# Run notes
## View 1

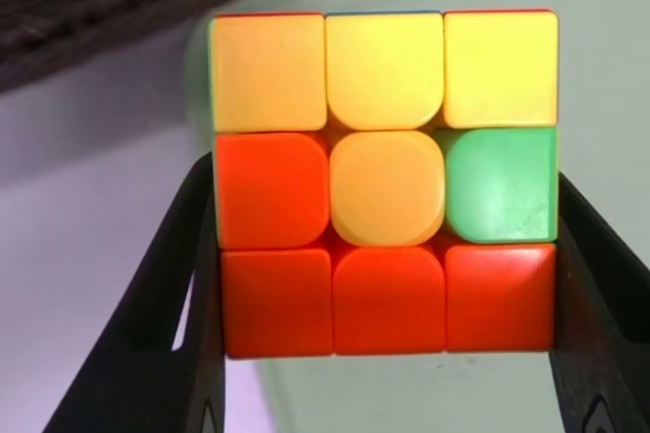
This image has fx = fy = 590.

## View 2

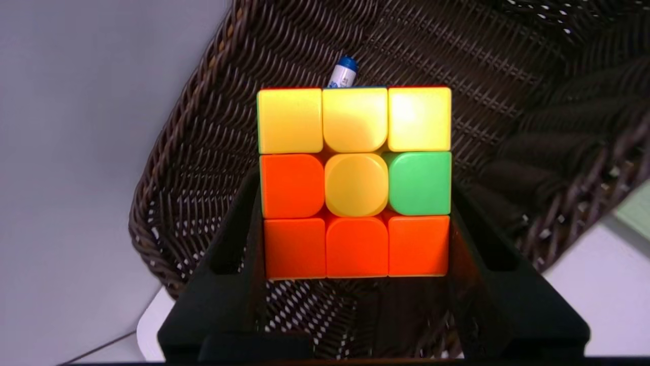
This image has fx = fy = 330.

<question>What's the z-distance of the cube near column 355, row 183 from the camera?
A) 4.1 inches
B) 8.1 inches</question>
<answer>A</answer>
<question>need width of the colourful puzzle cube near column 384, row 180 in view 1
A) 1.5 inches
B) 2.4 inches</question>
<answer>B</answer>
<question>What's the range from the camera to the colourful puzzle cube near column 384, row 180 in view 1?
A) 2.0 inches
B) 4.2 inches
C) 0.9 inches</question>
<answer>B</answer>
